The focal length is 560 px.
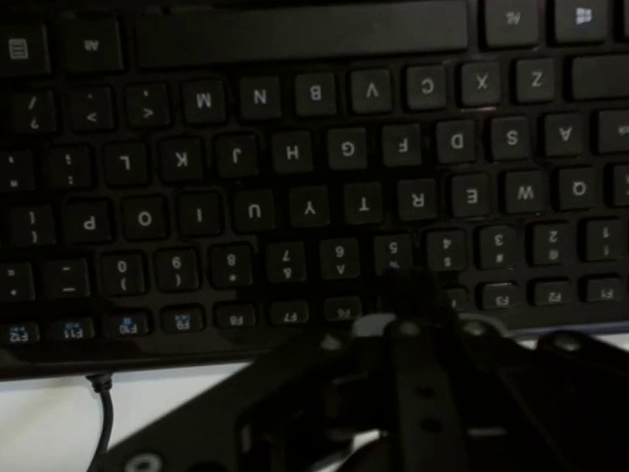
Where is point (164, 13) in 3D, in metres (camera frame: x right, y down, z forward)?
(-0.050, -0.074, 0.187)

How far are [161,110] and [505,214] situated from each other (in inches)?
4.92

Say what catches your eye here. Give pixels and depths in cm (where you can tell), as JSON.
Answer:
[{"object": "cable", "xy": [103, 431]}, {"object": "keyboard", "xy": [240, 155], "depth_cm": 19.2}]

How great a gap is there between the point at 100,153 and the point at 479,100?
132 mm

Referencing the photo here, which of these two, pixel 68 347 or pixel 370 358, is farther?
pixel 68 347

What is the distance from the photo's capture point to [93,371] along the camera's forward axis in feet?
0.666

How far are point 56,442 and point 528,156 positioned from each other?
0.711 feet

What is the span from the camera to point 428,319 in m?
0.137

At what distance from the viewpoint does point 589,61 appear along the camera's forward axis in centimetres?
19.5

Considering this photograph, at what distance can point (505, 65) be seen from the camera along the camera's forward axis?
19.6 centimetres

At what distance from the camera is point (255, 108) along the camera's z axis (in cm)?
19.0

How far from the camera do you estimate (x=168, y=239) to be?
0.196 m

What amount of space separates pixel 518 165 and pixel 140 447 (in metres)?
0.160

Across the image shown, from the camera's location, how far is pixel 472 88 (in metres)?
0.194

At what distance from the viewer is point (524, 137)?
0.644ft

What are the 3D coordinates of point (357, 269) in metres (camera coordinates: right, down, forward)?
(0.015, 0.012, 0.199)

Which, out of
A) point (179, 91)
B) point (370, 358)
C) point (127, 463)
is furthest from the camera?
point (179, 91)

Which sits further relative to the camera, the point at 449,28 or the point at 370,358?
the point at 449,28
